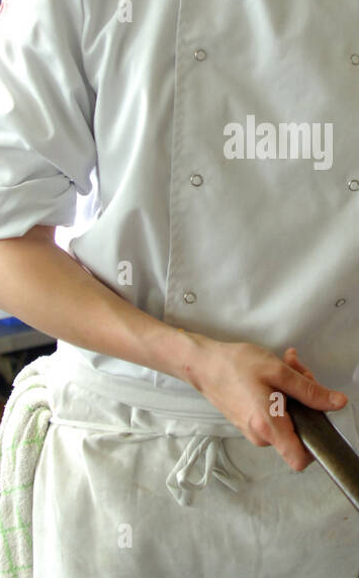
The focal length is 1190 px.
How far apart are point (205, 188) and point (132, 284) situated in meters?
0.13

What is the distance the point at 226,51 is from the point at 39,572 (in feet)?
1.97

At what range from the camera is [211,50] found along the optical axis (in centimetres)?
119

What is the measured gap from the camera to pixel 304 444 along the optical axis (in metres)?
1.02

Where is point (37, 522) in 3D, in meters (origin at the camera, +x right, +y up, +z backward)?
(-0.16, -0.26, -1.37)

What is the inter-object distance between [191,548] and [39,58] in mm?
531

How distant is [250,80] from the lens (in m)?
1.21

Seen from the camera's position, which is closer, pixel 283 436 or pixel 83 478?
pixel 283 436

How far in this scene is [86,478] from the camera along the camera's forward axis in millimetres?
1294

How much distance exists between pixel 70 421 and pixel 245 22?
18.7 inches

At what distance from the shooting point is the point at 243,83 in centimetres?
121

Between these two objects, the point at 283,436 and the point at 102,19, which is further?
the point at 102,19

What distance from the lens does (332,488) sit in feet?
4.24

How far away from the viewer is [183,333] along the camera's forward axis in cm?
113

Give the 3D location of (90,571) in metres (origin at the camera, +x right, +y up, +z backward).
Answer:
(-0.09, -0.29, -1.29)

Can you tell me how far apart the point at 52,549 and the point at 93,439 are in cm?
13

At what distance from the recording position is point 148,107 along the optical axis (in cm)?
119

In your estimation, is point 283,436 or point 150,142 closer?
point 283,436

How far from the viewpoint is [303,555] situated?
4.23 feet

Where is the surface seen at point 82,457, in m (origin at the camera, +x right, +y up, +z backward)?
(-0.10, -0.18, -1.30)

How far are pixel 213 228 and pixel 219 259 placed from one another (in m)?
0.03
